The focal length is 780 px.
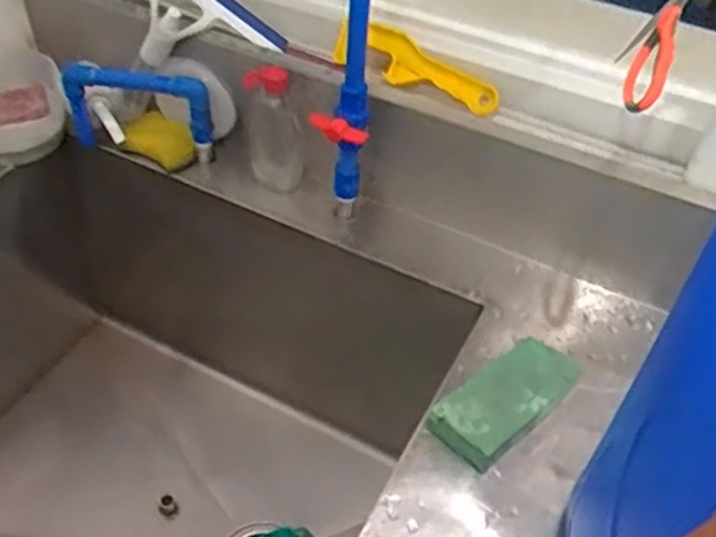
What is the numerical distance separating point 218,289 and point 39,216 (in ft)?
1.04

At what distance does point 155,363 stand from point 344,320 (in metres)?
0.34

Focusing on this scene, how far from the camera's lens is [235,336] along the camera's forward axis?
1.38 metres

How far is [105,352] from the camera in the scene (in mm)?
1212

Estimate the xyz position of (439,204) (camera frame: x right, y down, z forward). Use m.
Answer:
(0.096, -0.075, 0.921)

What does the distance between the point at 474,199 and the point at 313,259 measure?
427mm

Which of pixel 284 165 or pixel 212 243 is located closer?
pixel 284 165

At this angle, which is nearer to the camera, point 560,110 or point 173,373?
point 560,110

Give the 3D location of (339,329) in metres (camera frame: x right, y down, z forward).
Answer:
(-0.034, 0.109, 1.389)

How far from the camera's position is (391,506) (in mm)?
682

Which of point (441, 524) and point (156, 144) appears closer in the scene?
point (441, 524)

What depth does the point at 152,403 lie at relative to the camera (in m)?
1.17

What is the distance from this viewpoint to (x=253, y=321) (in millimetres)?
1360

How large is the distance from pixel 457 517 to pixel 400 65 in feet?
1.66

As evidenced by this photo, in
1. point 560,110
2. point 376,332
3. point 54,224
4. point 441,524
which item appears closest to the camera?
point 441,524

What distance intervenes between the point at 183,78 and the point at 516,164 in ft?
1.30

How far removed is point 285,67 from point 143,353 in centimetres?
56.9

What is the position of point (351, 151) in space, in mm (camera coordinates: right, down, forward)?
(-7, -126, 838)

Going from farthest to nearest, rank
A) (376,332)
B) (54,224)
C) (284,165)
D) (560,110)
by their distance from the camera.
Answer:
1. (376,332)
2. (54,224)
3. (284,165)
4. (560,110)

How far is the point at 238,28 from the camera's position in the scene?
0.91 m

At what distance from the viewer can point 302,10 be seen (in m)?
0.96

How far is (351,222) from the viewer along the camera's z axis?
933 millimetres

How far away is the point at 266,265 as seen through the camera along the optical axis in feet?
4.13
